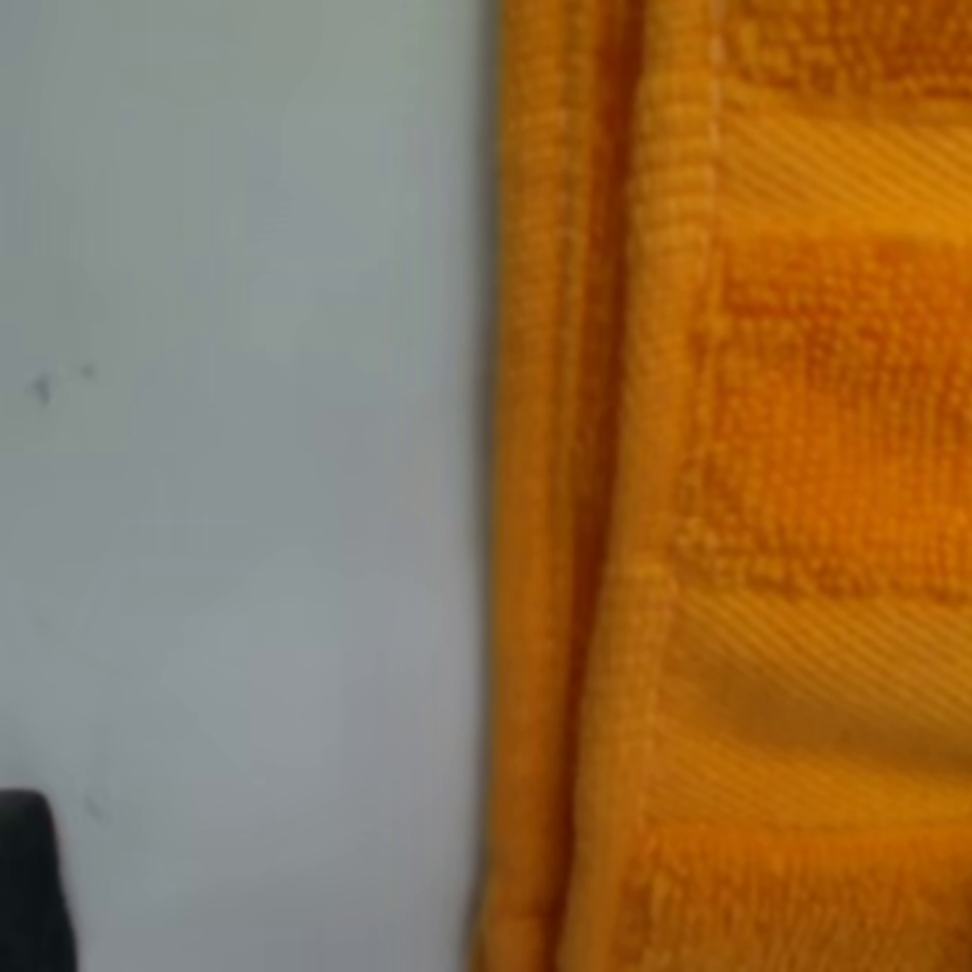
Operator: Tell me whether the towel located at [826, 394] is left or right of the end effector. Answer in a sentence.
Robot: To bring the tool in line with the towel, nudge it right.
Operator: In the wrist camera image, does the gripper need to move up or down to point straight at the towel? Answer in a sentence.
Robot: Going by the hand-eye camera, the hand must shift toward the towel up.
